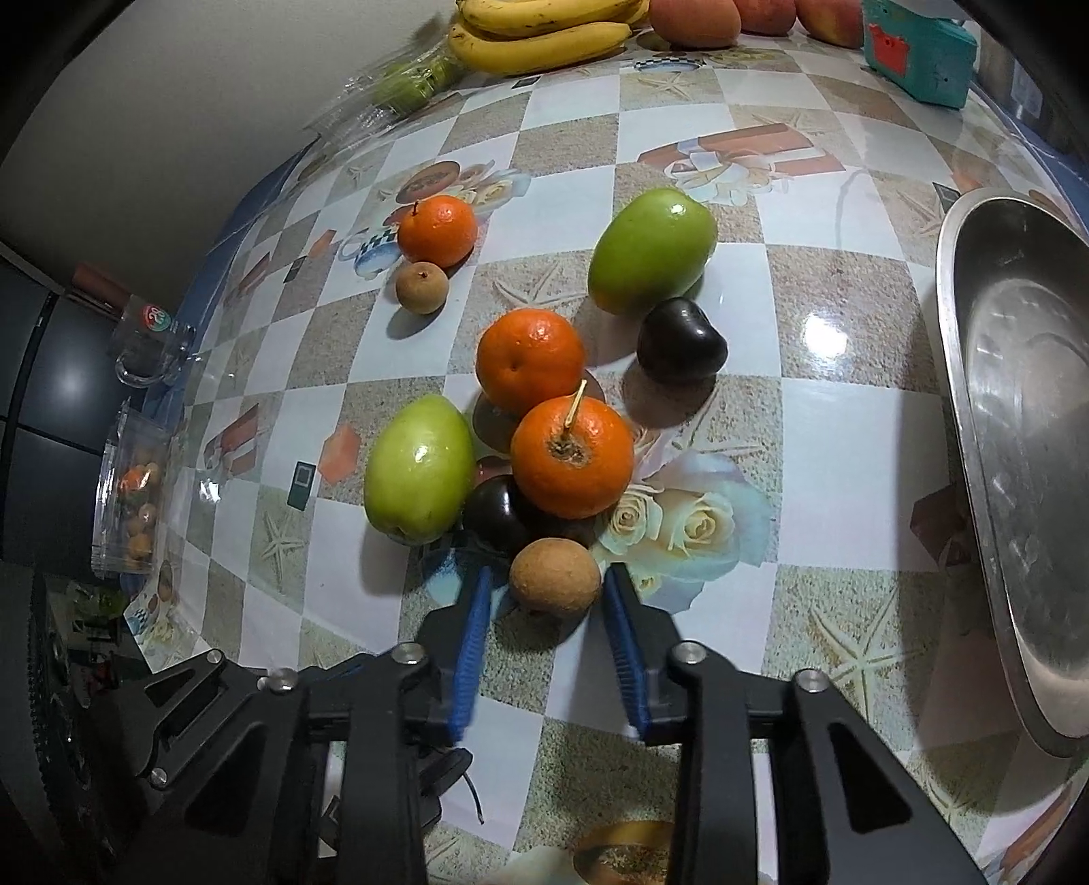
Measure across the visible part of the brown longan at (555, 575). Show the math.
Real span ≈ 2.3 cm
Edges: (545, 613), (566, 538)
Span in the image = √((566 - 545)² + (613 - 538)²) = 78 px
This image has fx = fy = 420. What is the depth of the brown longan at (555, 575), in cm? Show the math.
Depth = focal length · real span / span in the image = 420 · 2.3 / 78 = 12.4 cm
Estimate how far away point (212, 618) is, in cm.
21.5
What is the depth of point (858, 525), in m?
0.102
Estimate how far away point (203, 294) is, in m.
0.404
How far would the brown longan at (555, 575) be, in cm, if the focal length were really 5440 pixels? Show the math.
Depth = focal length · real span / span in the image = 5440 · 2.3 / 78 = 160.4 cm
